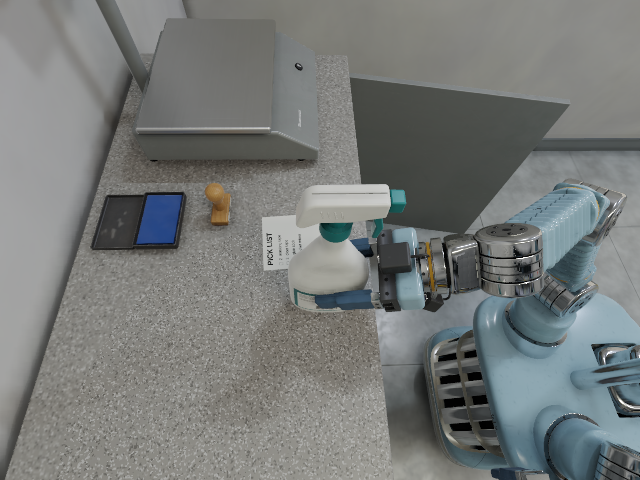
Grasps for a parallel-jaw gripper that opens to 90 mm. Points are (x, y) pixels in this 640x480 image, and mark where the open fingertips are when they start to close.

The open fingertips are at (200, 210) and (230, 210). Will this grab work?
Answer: No

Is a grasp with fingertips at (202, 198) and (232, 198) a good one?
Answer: Yes

